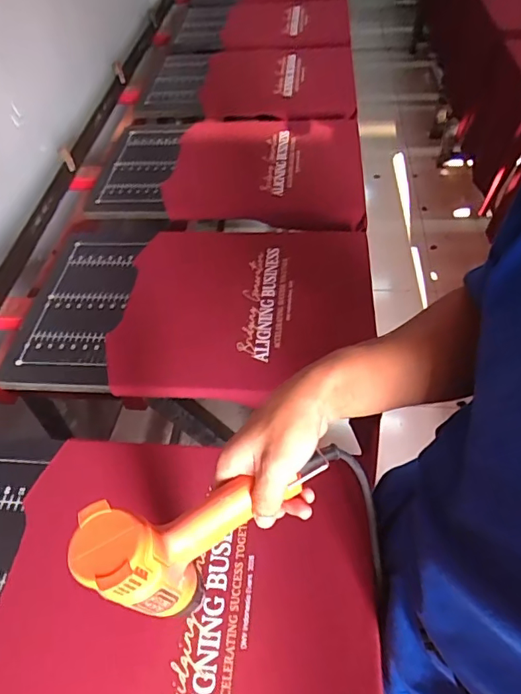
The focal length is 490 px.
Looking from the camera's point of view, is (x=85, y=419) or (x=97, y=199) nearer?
(x=97, y=199)

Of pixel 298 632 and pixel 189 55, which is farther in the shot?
pixel 189 55

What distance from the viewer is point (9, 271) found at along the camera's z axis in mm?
954

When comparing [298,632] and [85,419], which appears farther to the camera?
[85,419]

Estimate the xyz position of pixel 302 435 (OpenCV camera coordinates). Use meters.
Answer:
(0.031, 0.069, 0.370)

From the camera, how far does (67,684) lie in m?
0.470

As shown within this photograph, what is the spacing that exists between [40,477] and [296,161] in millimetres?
928

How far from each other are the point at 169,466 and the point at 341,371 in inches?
13.78

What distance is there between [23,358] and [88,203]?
0.510m

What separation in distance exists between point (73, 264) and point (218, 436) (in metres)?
0.444

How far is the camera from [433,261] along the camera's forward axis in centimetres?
244.1

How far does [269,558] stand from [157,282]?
1.820 ft

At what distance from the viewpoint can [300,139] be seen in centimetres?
131.5

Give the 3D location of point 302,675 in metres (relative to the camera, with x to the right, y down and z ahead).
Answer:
(0.044, 0.343, 0.479)

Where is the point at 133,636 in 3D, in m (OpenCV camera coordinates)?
(-0.139, 0.316, 0.498)

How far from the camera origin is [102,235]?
43.25 inches

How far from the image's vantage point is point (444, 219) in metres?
2.719

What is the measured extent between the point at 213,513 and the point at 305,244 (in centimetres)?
72.1

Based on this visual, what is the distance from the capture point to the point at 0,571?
0.550 m

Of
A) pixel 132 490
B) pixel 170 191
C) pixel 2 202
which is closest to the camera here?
pixel 132 490

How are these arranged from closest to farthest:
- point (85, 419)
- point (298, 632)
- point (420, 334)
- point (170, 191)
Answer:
point (420, 334) → point (298, 632) → point (170, 191) → point (85, 419)

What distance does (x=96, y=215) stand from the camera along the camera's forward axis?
1.121 metres

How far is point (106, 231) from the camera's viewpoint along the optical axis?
111.1 centimetres
